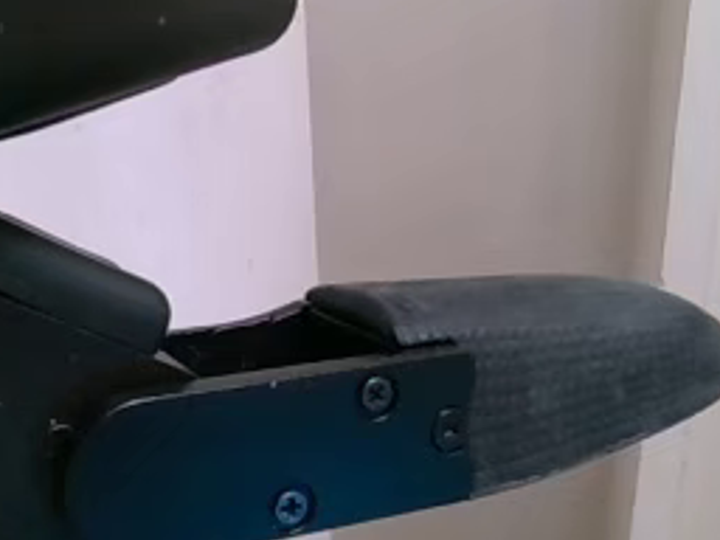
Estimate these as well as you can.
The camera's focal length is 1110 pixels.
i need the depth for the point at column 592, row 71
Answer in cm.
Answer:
I'd estimate 62 cm.
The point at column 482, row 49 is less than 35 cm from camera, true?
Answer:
no
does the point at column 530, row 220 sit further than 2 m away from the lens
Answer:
no
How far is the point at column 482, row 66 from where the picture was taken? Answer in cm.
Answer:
I'd estimate 63 cm.
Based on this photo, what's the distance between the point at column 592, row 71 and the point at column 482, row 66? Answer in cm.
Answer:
Around 6 cm, point to point.
